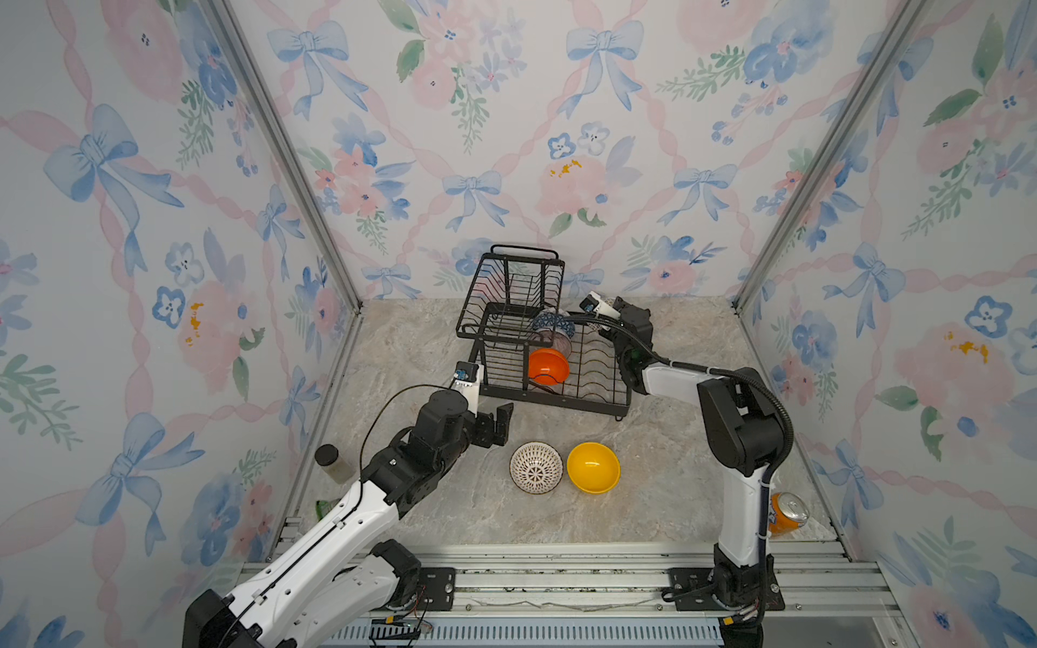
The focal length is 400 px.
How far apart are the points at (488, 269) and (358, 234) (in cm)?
39.3
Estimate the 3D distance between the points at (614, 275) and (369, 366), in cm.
74.2
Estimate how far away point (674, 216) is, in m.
1.05
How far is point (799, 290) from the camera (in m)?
1.03
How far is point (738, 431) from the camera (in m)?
0.56
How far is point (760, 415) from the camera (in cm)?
57.4
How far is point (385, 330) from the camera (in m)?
1.16
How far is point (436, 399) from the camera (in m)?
0.57
